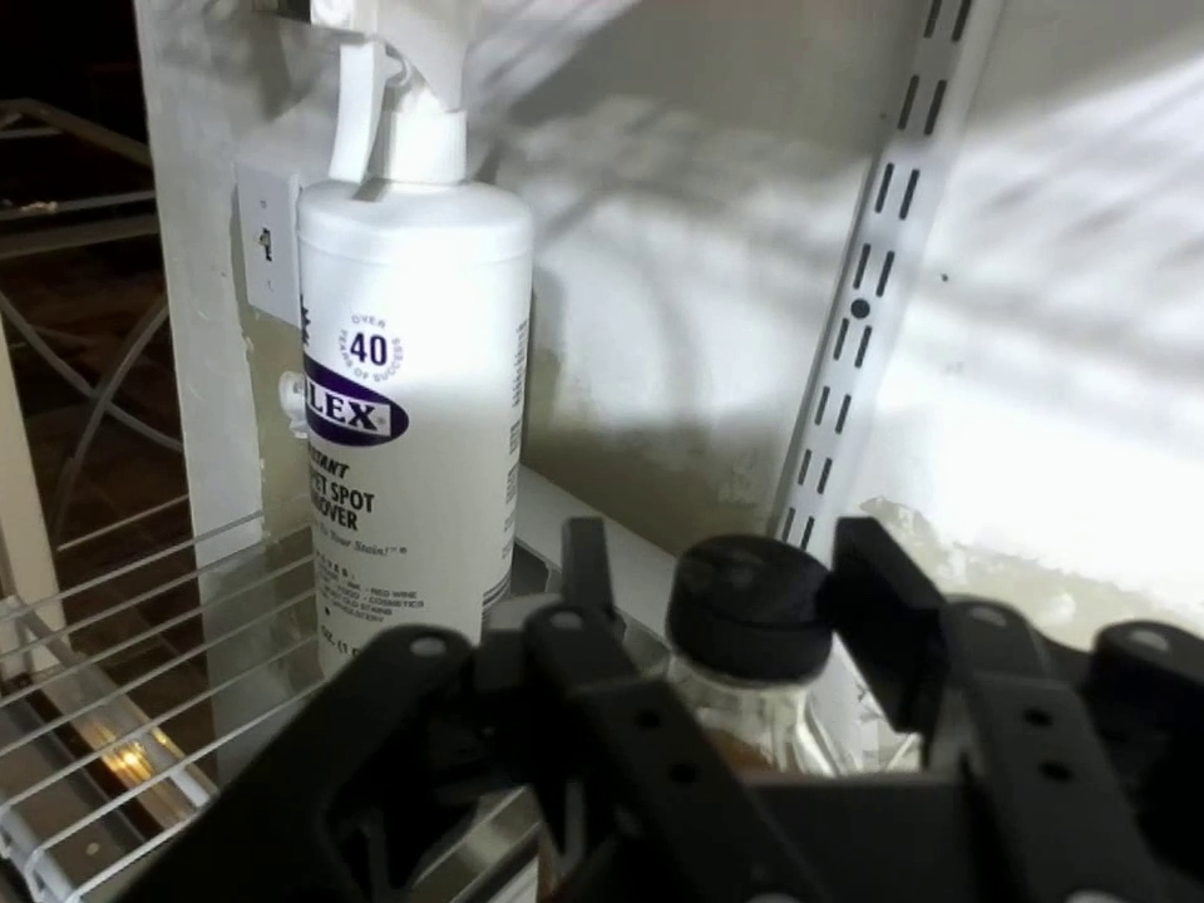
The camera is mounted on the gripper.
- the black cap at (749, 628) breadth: 26 millimeters
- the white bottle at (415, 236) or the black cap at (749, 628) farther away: the white bottle
